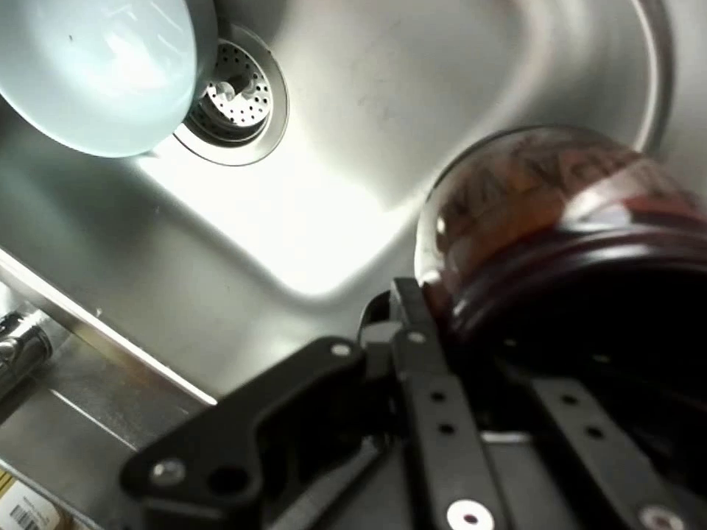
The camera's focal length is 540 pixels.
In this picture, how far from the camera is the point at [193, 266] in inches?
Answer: 18.0
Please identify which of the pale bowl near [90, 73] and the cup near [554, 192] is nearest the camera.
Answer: cup
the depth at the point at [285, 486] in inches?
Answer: 4.1
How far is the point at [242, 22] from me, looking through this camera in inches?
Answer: 15.2
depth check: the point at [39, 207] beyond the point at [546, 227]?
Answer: yes
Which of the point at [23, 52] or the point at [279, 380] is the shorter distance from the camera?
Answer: point at [279, 380]
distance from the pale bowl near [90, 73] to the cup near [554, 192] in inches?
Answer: 16.4
